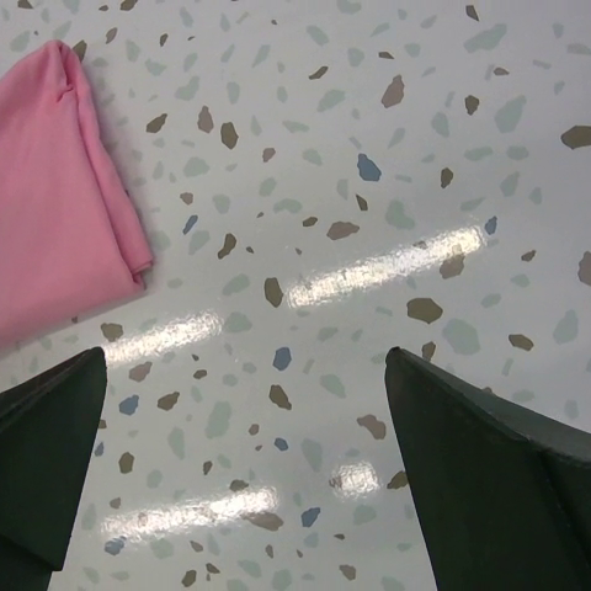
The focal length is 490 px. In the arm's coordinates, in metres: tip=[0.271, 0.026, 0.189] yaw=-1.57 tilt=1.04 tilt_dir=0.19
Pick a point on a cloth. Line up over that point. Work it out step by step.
Cloth: at (10, 184)
Spot straight below the gripper: (330, 364)
Gap right in the image ≈ -0.255 m
Gap up in the image ≈ 0.145 m
Image right, in the arm's axes = (cos(yaw), sin(yaw)) = (cos(-1.57), sin(-1.57)) = (0.001, -1.000)
Image up, in the arm's axes = (-sin(yaw), cos(yaw)) = (1.000, 0.001)
Move = gap right × image right + gap up × image up = -0.255 × (0.001, -1.000) + 0.145 × (1.000, 0.001) = (0.145, 0.255) m
New position = tip + move = (0.271, 0.026) + (0.145, 0.255) = (0.416, 0.281) m
Length of the move = √(0.145² + 0.255²) = 0.293 m
Lined up before the move (within 0.02 m)? 0.293 ≥ 0.02, so no
